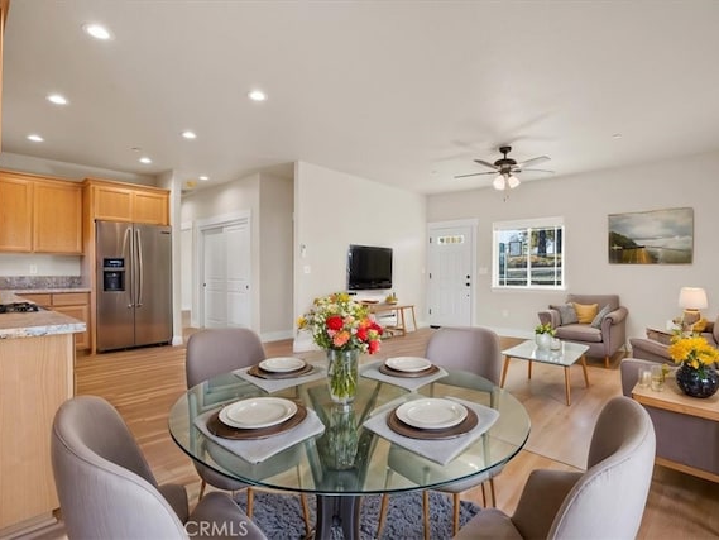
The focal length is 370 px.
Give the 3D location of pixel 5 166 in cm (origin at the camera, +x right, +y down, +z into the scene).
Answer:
(-464, -136, 488)

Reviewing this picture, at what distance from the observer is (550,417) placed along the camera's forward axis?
3032mm

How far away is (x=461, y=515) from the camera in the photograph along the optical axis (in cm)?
182

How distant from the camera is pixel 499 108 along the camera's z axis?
136 inches

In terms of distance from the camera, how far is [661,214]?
5108 mm

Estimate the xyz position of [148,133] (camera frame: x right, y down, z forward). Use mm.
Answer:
(-2346, -1517, 4141)

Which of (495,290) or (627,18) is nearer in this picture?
(627,18)

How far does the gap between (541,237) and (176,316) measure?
6.04 metres

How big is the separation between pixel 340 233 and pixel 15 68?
3.94 metres

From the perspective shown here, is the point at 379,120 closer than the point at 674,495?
No

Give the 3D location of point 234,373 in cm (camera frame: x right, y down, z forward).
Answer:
(-58, 48, 173)

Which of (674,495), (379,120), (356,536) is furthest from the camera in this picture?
(379,120)

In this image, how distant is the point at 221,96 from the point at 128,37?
2.95 ft

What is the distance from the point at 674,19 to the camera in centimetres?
225

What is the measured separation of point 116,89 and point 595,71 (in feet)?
12.6

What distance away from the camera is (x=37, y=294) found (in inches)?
179

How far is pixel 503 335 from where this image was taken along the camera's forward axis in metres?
6.52

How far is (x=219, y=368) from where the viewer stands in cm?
198

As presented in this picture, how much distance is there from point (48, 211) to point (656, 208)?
815cm

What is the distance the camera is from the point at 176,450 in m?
2.42

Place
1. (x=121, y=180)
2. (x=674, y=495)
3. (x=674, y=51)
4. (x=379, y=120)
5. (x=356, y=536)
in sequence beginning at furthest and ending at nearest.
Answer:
1. (x=121, y=180)
2. (x=379, y=120)
3. (x=674, y=51)
4. (x=674, y=495)
5. (x=356, y=536)

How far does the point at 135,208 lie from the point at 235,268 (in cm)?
179

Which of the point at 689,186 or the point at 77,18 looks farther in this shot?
the point at 689,186
